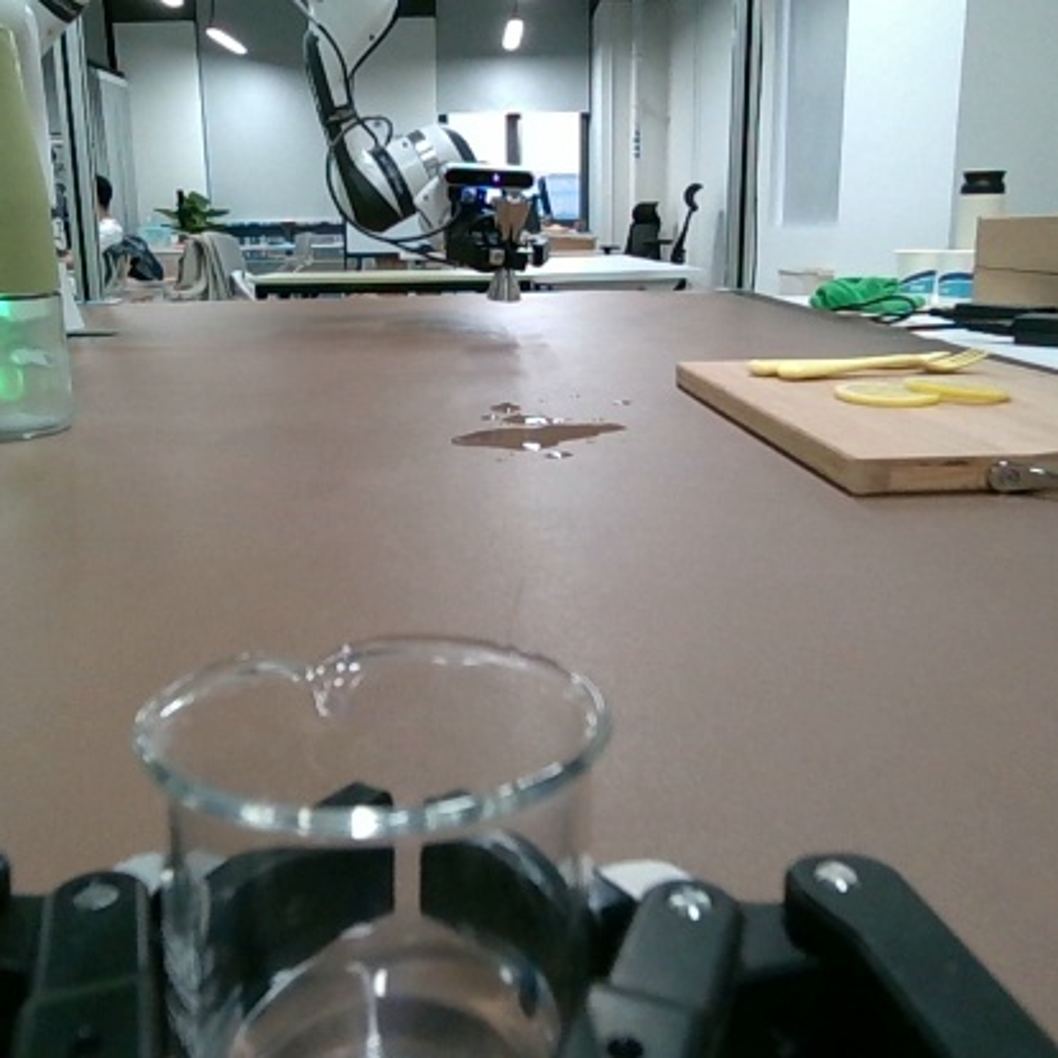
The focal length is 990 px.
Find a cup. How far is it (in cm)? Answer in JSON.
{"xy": [381, 868], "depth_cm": 10.7}
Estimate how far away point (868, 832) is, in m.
0.190
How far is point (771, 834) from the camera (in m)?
0.190
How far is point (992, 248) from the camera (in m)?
1.290
